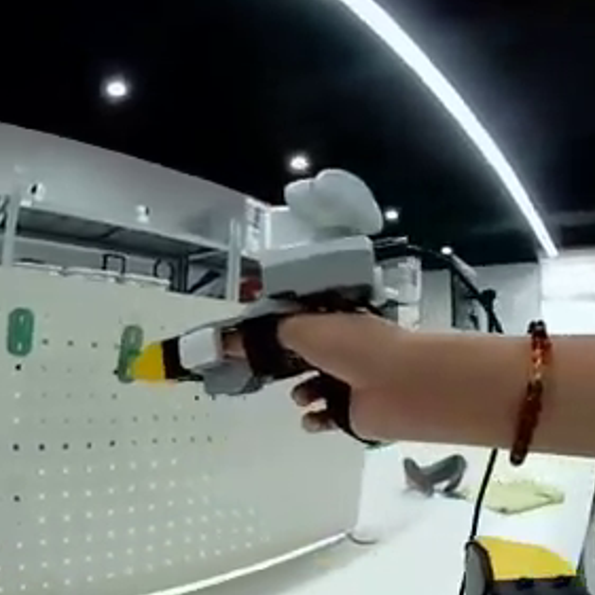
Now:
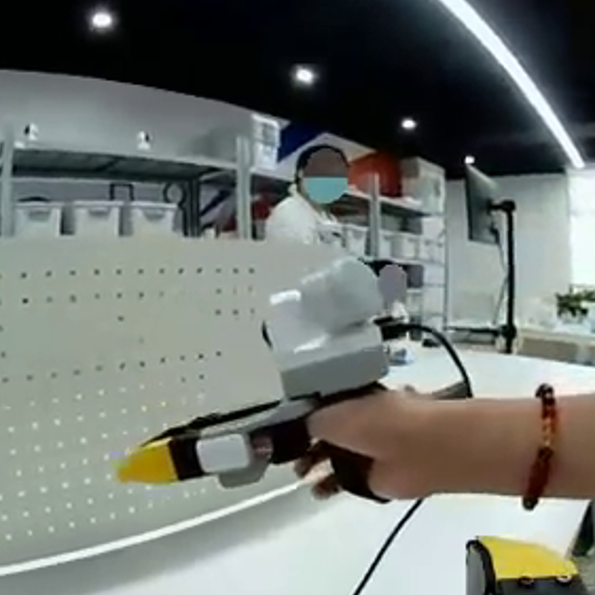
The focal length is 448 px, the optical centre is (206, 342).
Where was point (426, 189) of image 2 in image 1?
[404, 279]
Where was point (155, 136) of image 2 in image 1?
[153, 211]
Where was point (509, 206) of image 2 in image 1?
[488, 294]
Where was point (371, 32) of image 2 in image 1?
[366, 123]
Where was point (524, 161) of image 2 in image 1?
[499, 251]
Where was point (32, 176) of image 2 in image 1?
[29, 237]
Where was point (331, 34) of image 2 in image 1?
[327, 121]
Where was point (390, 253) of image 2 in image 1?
hidden
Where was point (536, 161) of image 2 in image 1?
[511, 251]
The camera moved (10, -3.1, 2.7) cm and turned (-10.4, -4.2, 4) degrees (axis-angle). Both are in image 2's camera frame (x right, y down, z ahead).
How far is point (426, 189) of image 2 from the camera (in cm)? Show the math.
In image 1: (404, 279)
Lens distortion: too large to triangulate
Depth ≈ 456.5 cm
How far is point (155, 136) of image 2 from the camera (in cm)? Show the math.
In image 1: (153, 211)
Lens distortion: too large to triangulate
Depth ≈ 310.7 cm
